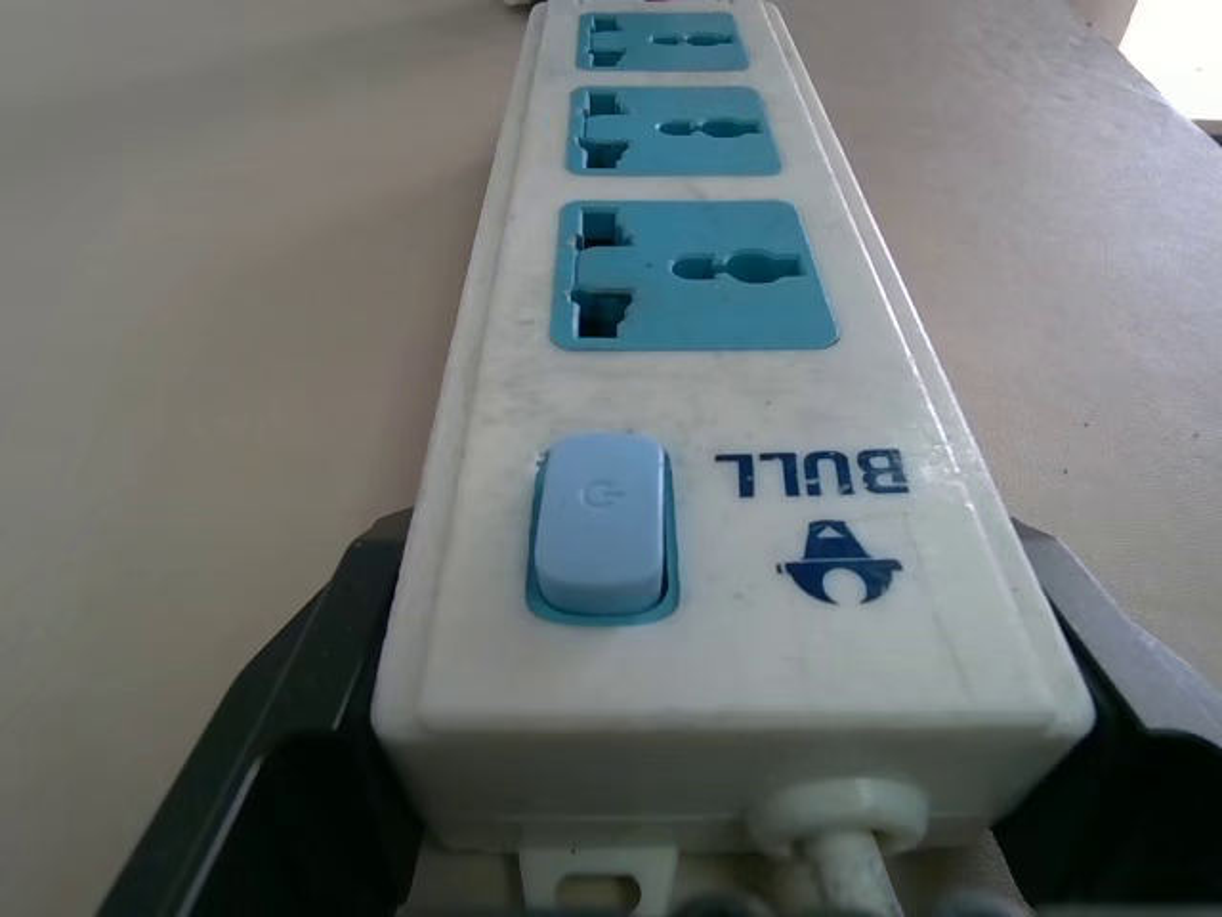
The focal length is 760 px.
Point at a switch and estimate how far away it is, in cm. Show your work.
Position in the image: (600, 530)
Edge pixels: (537, 524), (663, 524)
Span in pixels = 663 - 537 = 126 px
Real span ~ 1.1 cm
Depth = focal length * real span / span in pixels = 760 * 1.1 / 126 = 6.6 cm
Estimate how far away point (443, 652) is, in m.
0.06
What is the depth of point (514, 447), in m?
0.08
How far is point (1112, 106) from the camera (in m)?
0.21
